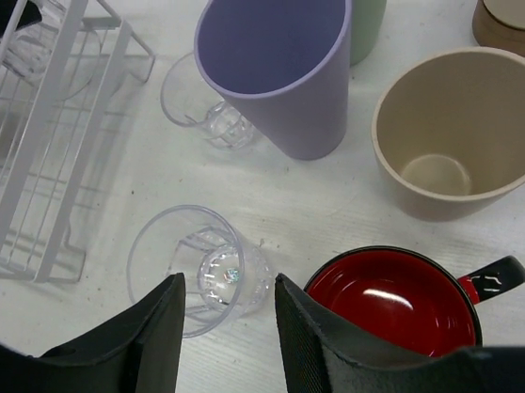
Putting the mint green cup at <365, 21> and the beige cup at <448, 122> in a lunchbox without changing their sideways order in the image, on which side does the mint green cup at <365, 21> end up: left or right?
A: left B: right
A
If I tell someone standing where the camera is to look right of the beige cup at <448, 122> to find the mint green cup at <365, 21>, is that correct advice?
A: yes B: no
B
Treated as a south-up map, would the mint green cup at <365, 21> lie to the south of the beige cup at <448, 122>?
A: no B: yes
B
